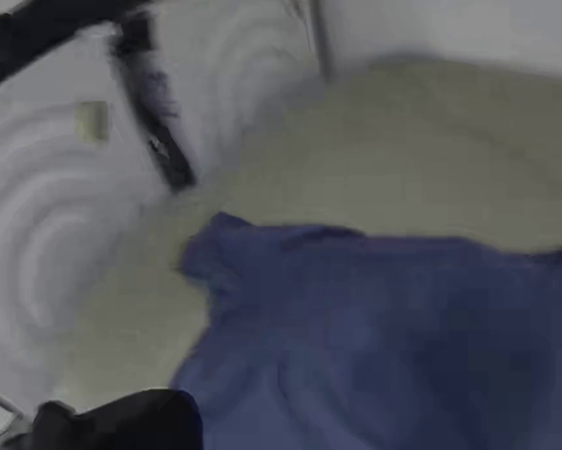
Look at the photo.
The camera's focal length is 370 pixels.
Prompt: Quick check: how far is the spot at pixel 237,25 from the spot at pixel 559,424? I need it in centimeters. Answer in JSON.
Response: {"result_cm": 94.6}

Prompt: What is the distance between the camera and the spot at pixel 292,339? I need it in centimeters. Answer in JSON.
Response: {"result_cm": 35.7}

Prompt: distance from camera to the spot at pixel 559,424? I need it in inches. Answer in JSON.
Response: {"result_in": 8.2}

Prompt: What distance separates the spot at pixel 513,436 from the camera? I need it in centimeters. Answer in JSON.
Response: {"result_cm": 22.1}

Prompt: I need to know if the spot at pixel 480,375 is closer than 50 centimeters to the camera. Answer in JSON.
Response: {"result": true}

